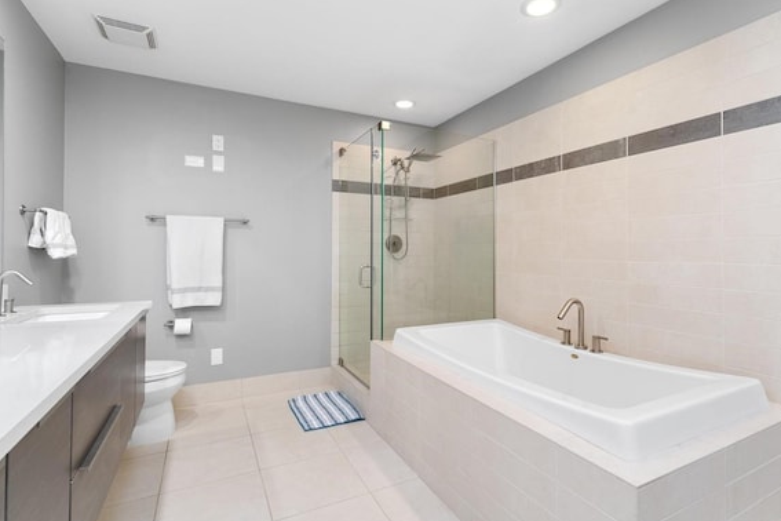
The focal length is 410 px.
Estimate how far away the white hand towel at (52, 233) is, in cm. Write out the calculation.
Edge pixels: (52, 208), (52, 259)
Actual span ≈ 26.7 cm
Span in pixels = 259 - 208 = 51 px
Depth = focal length × actual span / span in pixels = 410 × 26.7 / 51 = 214.6 cm
